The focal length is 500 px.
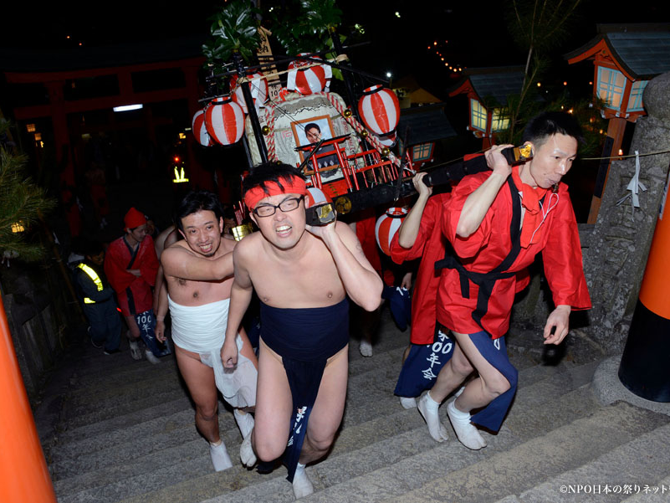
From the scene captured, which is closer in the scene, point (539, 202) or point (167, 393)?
point (539, 202)

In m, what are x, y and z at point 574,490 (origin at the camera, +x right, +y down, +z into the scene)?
(1.18, 1.17, 2.48)

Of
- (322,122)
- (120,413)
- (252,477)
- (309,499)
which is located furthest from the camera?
(322,122)

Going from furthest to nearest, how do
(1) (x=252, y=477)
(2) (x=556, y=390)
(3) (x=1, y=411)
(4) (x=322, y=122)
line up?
1. (4) (x=322, y=122)
2. (2) (x=556, y=390)
3. (1) (x=252, y=477)
4. (3) (x=1, y=411)

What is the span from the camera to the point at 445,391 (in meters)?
3.41

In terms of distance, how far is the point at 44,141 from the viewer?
1434 centimetres

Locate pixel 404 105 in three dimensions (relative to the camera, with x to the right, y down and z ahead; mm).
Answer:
(1892, -3998, 13653)

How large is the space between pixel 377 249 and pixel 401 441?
2.46 metres

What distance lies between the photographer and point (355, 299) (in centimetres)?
260

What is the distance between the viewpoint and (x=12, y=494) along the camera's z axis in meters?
1.80

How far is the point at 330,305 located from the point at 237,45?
3.59 m

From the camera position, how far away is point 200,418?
348cm

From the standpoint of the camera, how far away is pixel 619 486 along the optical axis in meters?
2.51

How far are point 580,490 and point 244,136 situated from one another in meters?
4.64

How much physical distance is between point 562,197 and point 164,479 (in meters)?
3.18

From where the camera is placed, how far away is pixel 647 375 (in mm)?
3294

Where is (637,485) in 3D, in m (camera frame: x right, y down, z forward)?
(1.51, 1.17, 2.52)

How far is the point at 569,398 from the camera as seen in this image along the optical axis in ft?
11.7

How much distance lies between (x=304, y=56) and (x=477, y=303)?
11.1ft

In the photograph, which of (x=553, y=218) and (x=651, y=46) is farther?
(x=651, y=46)

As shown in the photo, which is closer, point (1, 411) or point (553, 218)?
point (1, 411)

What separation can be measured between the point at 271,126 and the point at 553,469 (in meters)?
4.24

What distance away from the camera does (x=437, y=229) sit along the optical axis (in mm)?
3428
